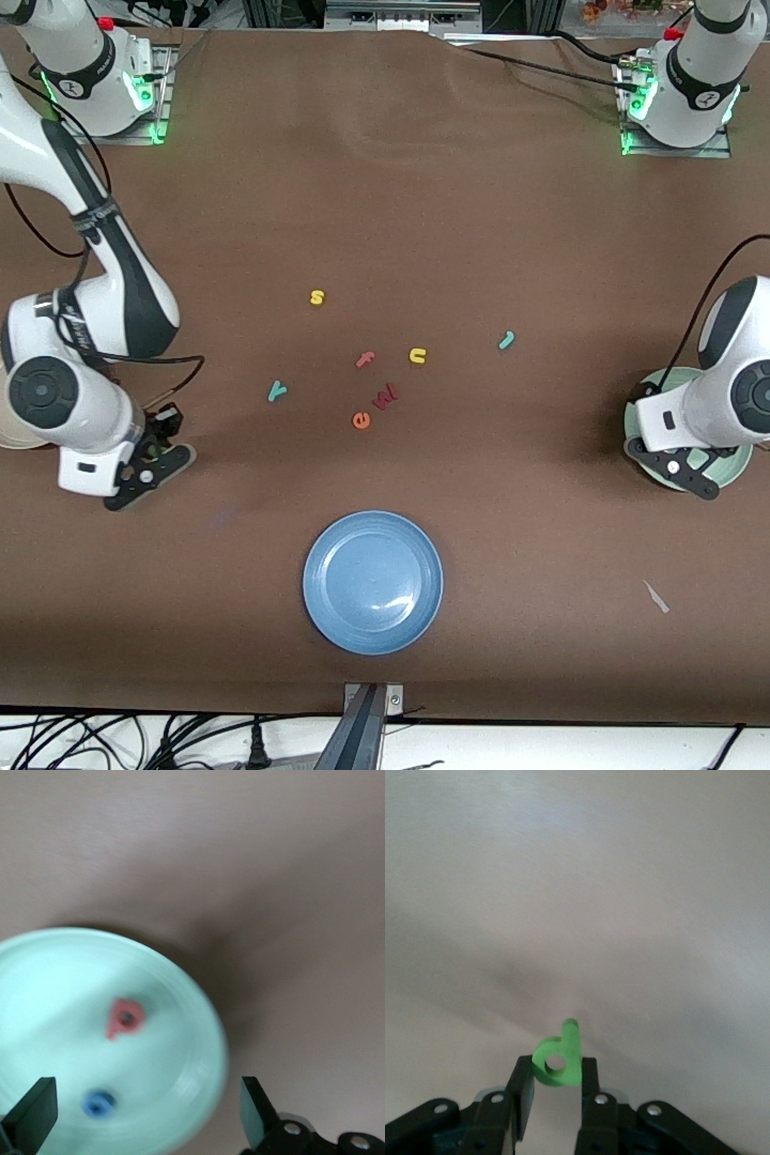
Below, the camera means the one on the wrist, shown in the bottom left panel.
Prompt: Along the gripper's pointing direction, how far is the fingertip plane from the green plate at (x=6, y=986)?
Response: 5.3 centimeters

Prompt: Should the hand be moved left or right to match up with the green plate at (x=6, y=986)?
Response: left

